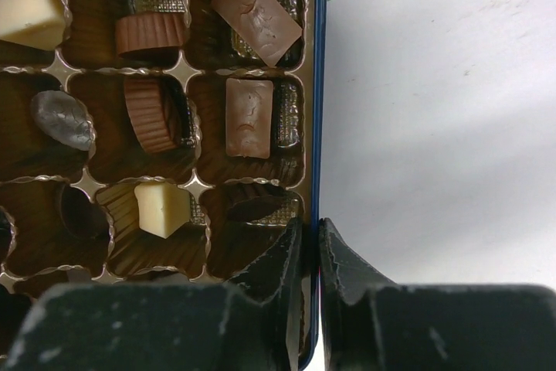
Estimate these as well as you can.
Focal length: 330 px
Moving straight along its axis, the tool tip reaches the level of the chocolate at (249,115) after 39 mm.
The side-to-side move that centers the gripper on the chocolate at (249,115) is 28 mm left.
